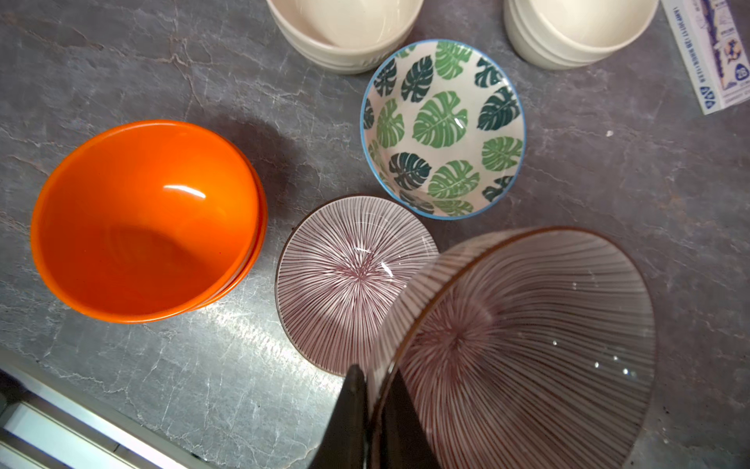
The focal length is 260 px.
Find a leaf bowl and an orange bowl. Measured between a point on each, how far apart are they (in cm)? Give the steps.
Leaf bowl: at (441, 116), depth ≈ 23.5 cm
Orange bowl: at (149, 219), depth ≈ 18.1 cm
Difference across the image ≈ 23.3 cm
Depth difference = 23.5 - 18.1 = 5.4 cm
Straight-line distance = √(difference across the image² + depth difference²) = √(23.3² + 5.4²) = 23.9 cm
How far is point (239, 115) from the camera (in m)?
0.23
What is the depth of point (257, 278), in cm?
21.8
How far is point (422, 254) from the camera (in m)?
0.18
